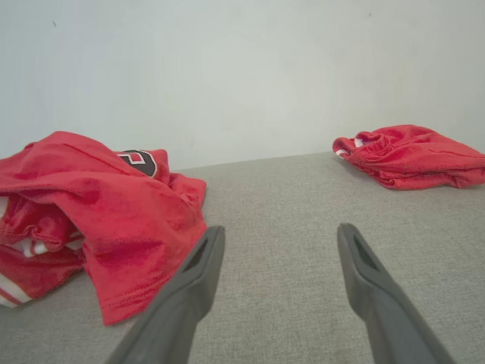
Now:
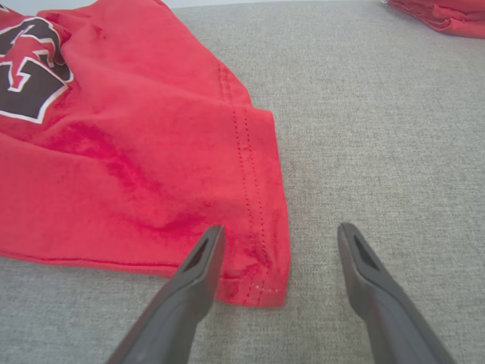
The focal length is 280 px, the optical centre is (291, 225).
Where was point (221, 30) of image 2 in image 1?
[222, 203]
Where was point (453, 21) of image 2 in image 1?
[395, 180]
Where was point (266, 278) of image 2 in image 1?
out of view
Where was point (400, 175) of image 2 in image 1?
hidden
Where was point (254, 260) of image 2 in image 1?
out of view
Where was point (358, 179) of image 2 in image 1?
[348, 340]
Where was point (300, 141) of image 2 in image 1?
[299, 310]
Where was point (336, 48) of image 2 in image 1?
[313, 215]
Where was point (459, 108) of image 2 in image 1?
[413, 263]
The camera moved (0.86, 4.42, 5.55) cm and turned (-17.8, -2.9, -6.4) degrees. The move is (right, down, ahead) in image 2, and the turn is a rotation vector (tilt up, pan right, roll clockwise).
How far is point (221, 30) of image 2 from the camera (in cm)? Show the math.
In image 1: (222, 203)
Lens distortion: small
With the camera's turn undone = (222, 203) rotated by (17.8, 2.9, 6.4) degrees = (240, 104)
Parallax in y = 104 - 30 = 74 px
Pixels from centre = 104 - 225 = -121 px
Depth = (focal length · move down - pixels from centre · move ahead) / parallax = (280 · 4.42 - (-121) · 5.55) / 74 = (1237.6 - (-671.55)) / 74 = 1909.15 / 74 = 25.8 cm
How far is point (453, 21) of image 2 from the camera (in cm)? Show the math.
In image 1: (395, 180)
Lens distortion: too large to triangulate
Depth ≈ 23.7 cm
